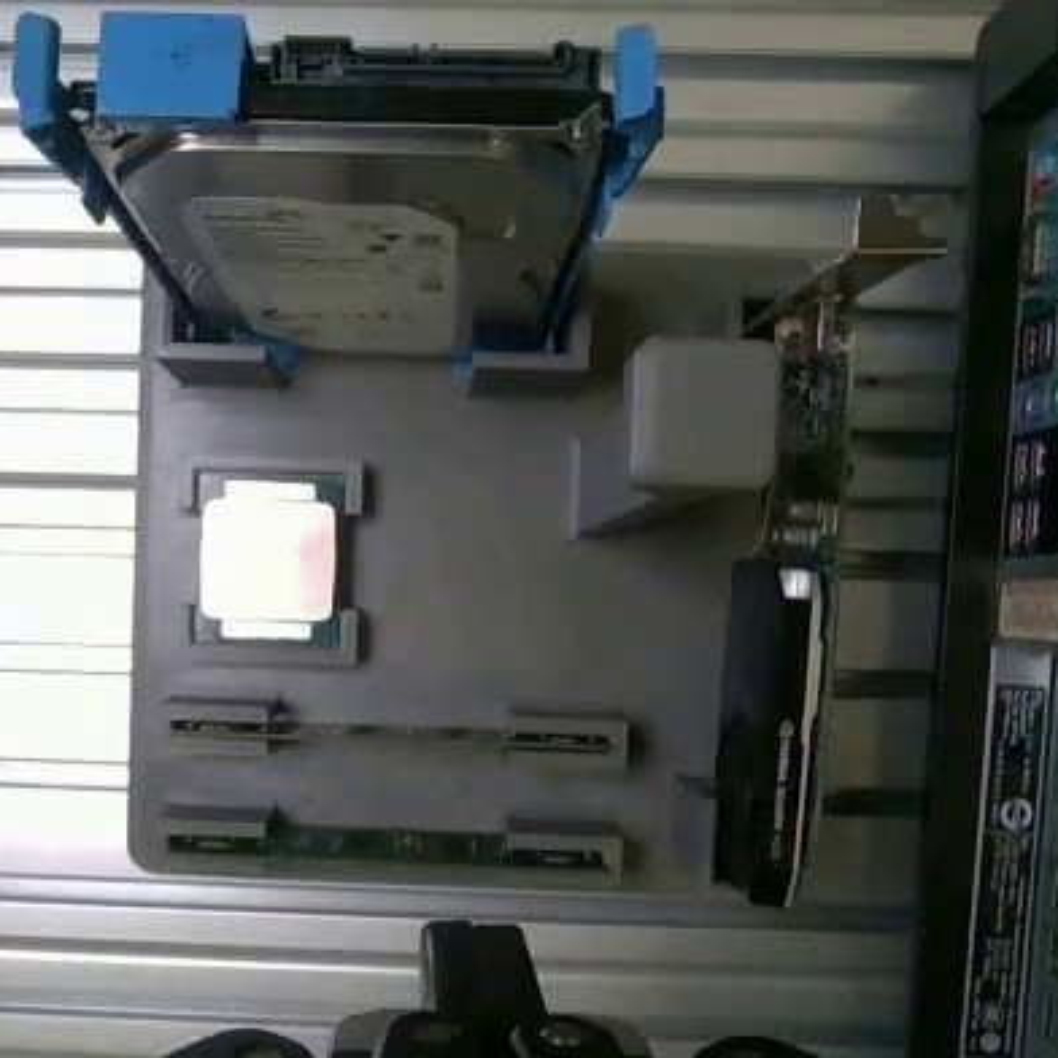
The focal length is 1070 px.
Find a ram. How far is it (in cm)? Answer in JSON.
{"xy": [392, 846], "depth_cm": 35.0}
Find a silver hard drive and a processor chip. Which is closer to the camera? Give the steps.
Silver hard drive: at (336, 257), depth ≈ 25.1 cm
Processor chip: at (271, 565), depth ≈ 33.3 cm
Depths: 25.1 < 33.3
Closer: silver hard drive
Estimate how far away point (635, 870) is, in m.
0.35
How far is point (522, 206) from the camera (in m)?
0.22
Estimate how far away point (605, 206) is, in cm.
22.2
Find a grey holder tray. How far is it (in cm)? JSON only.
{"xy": [414, 541], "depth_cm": 34.4}
